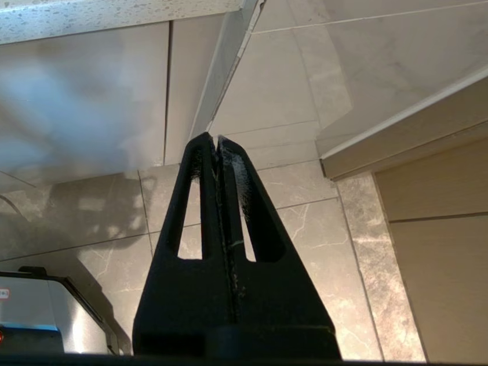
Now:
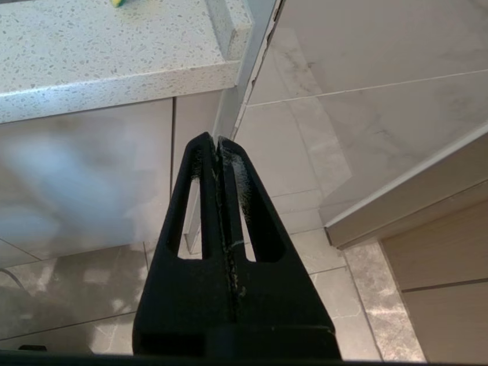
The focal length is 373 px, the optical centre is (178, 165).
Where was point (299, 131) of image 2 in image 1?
[307, 62]
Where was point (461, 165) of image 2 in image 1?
[470, 101]
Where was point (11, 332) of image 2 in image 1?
[10, 253]
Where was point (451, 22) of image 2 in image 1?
out of view
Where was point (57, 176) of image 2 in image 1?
[44, 105]
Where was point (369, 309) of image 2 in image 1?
[356, 237]
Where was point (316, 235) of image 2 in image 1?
[311, 166]
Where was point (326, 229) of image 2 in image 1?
[321, 161]
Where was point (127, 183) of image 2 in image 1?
[120, 113]
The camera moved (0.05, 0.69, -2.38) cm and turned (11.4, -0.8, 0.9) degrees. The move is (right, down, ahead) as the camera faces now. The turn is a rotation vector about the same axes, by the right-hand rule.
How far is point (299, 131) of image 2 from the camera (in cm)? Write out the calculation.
Same point in image 1: (307, 62)
Lens distortion: small
Corrected for the turn = (307, 62) rotated by (-11.4, 0.8, -0.9) degrees = (307, 136)
Disparity in x = 307 - 299 = 8 px, too small to triangulate
Depth by eye ≈ 42.0 cm
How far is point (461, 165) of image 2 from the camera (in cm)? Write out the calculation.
Same point in image 1: (470, 101)
Lens distortion: too large to triangulate
Depth by eye ≈ 56.0 cm
